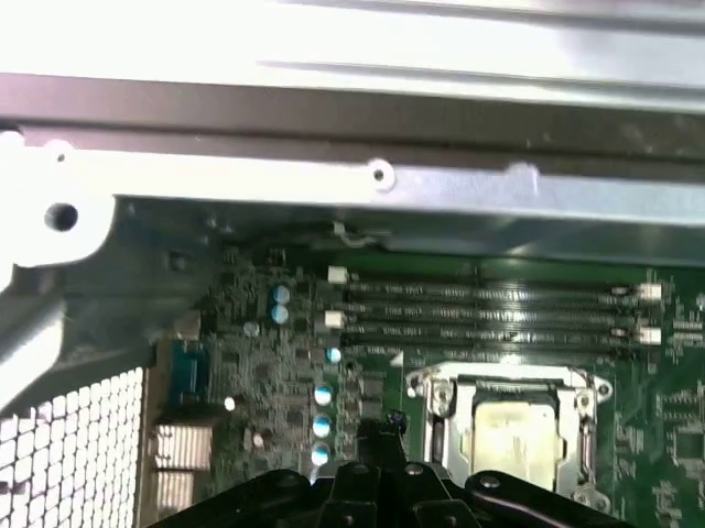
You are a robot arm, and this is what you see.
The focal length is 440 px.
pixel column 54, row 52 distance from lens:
23.5 cm.
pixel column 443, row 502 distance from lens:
9.3 cm.
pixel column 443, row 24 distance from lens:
24.5 cm.
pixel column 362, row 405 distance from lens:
21.0 cm.
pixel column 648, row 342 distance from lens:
20.5 cm.
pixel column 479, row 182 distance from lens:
7.0 cm.
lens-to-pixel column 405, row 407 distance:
21.7 cm.
